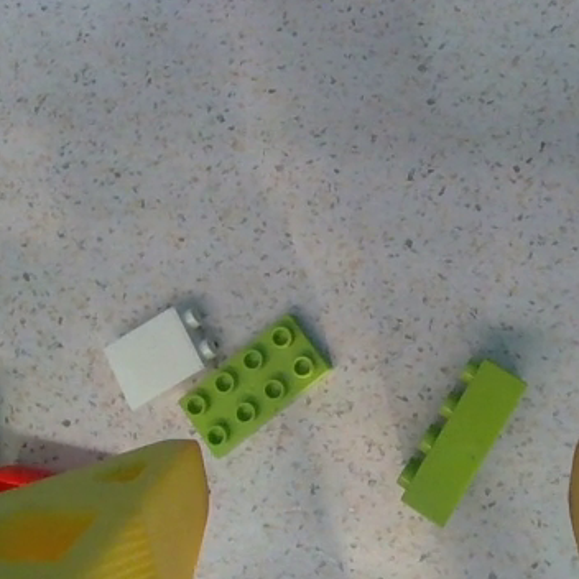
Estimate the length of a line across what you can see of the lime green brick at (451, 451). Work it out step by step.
Real size ~ 6.3 cm
Opposite edges: (416, 510), (503, 369)
Size in pixels = sqrt((503 - 416)**2 + (510 - 369)**2) = 166 px
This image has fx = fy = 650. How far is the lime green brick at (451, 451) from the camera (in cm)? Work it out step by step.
Depth = focal length * real size / size in pixels = 650 * 6.3 / 166 = 24.7 cm
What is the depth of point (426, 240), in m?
0.292
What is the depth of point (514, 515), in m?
0.268
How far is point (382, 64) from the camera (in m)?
0.309
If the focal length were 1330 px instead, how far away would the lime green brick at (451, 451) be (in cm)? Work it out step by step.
Depth = focal length * real size / size in pixels = 1330 * 6.3 / 166 = 50.5 cm
